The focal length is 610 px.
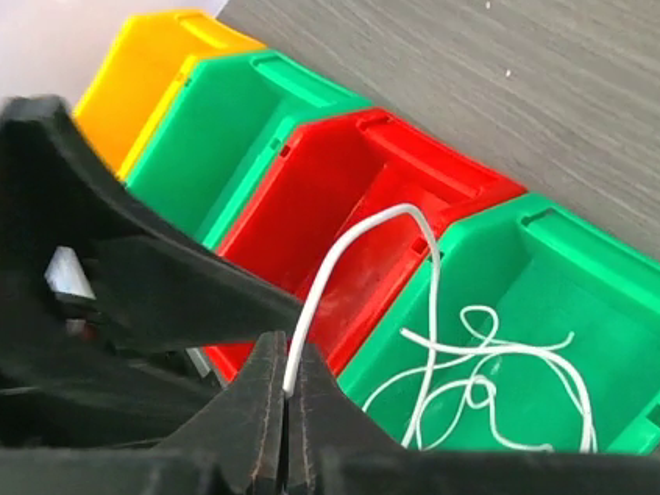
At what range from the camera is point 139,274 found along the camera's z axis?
0.696 feet

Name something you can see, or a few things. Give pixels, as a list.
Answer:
- thin white cable [319, 286]

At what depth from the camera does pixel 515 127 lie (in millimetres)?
370

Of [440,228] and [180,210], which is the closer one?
[440,228]

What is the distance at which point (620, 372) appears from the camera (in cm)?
29.8

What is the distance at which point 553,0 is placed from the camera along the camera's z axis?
0.381m

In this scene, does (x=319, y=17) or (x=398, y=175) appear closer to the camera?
(x=398, y=175)

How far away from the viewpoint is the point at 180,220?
0.476 m

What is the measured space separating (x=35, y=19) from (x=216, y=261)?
452 millimetres

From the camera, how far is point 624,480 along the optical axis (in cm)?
3.4

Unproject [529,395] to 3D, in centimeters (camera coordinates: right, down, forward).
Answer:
(10.3, 7.7, 31.7)

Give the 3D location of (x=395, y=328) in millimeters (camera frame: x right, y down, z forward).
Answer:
(30, 38, 287)

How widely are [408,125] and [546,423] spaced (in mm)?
185

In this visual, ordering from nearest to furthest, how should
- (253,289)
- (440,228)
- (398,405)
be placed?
(253,289), (440,228), (398,405)

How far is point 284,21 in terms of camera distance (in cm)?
51.3

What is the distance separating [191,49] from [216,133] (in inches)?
4.03

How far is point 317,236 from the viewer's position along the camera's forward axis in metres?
0.405

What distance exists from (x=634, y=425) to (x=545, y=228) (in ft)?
0.348
